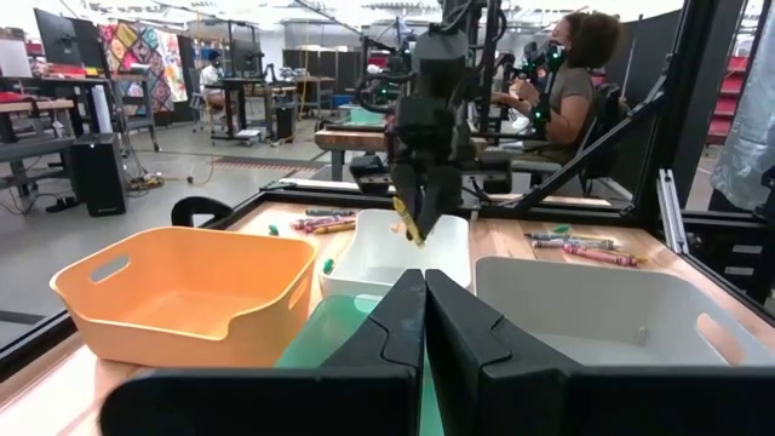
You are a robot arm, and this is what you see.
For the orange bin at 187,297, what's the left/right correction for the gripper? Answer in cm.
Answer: My estimate is 24.4 cm left.
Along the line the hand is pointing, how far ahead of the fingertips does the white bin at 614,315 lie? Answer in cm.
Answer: Estimated 24.2 cm.
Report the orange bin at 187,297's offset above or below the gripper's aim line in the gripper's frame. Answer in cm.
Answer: You'd move 17.9 cm down.
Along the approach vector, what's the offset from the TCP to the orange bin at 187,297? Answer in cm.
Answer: 29.3 cm ahead.
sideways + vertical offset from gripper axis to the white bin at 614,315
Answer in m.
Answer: It's 0.216 m right and 0.168 m down in the gripper's frame.
